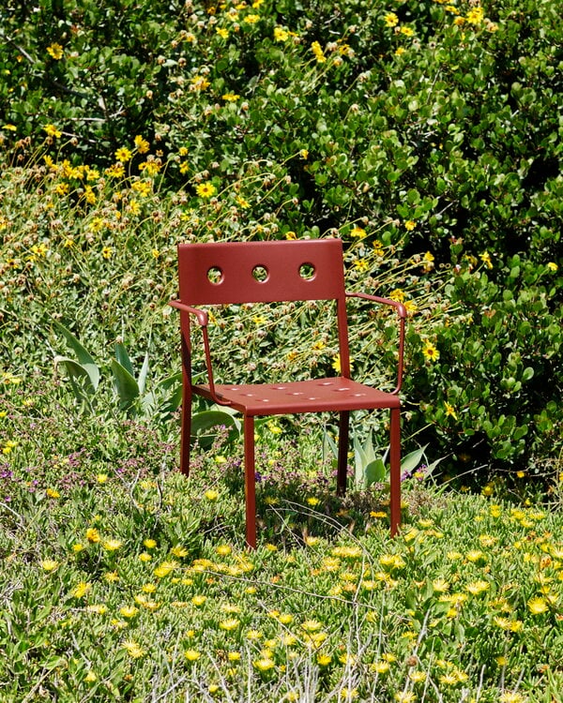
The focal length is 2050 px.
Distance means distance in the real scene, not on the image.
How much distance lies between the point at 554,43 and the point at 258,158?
5.72ft

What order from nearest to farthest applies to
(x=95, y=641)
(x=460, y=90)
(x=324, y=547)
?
(x=95, y=641) → (x=324, y=547) → (x=460, y=90)

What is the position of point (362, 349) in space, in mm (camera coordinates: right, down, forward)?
(360, -10, 9094)

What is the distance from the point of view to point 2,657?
468 cm

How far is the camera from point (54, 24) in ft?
38.4

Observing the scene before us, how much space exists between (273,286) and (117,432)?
41.4 inches

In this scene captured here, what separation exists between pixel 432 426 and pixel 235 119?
228 centimetres

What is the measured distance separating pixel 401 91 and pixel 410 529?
400 cm

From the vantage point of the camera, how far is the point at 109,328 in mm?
9195

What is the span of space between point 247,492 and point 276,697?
67.5 inches

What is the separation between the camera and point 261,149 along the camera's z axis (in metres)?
10.7

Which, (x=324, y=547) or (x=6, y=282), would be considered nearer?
(x=324, y=547)

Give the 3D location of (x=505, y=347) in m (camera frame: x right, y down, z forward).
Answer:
(0.99, -0.02, 9.02)

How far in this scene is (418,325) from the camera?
9.20 m

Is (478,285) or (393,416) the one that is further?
(478,285)

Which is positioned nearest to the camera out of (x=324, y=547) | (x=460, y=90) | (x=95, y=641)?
(x=95, y=641)

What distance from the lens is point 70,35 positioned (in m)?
11.8

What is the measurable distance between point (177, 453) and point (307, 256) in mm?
1089

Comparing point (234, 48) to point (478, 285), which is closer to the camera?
point (478, 285)

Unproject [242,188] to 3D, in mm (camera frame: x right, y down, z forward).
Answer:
(-198, -827, 10398)

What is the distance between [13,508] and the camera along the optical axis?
6777mm

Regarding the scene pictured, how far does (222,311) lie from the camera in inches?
379

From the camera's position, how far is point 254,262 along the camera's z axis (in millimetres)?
7180
